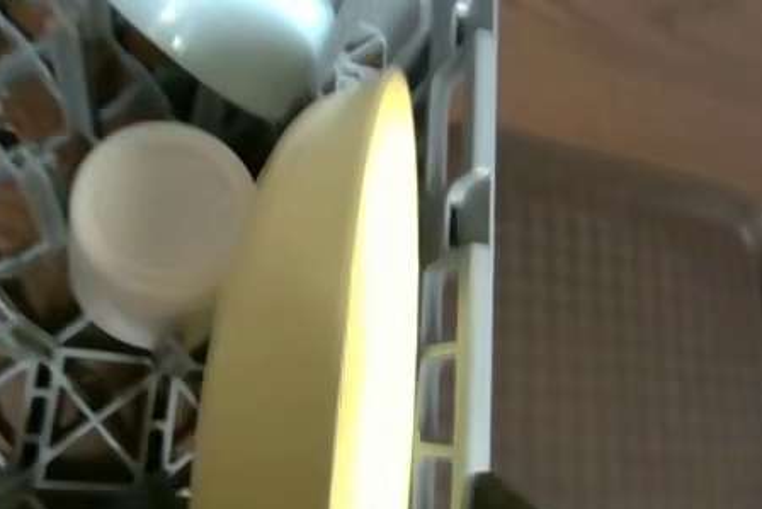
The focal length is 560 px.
Which side would I find the white bowl located at <245, 43> on relative to my fingers, left or right?

It's left for the white bowl located at <245, 43>.

Along the hand's up/down axis, how far is the white bowl located at <245, 43> from the gripper's pointing line?

Offset is 7.0 cm up.

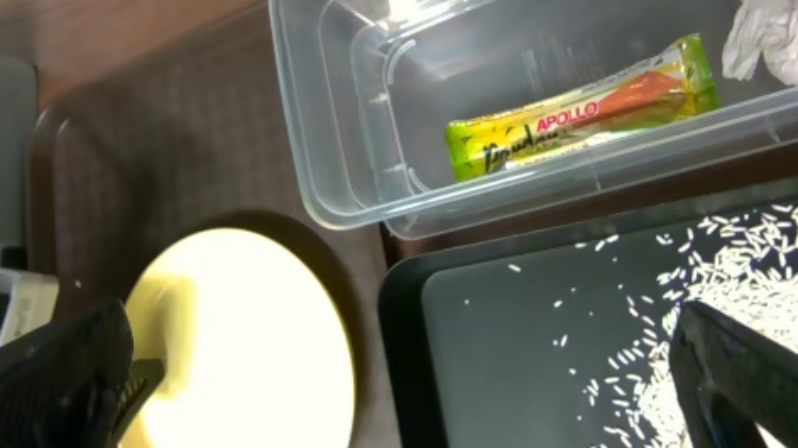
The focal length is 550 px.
Which side would I find the black tray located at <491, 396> on relative to my fingers, left or right?

It's right for the black tray.

Along the hand's up/down axis, how far is the black tray from the gripper's pointing line?

Offset is 17.2 cm down.

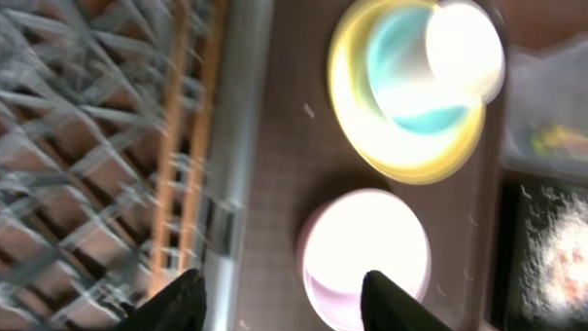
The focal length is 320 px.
Which side would I find the brown tray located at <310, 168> on relative to my fingers, left or right?

It's right for the brown tray.

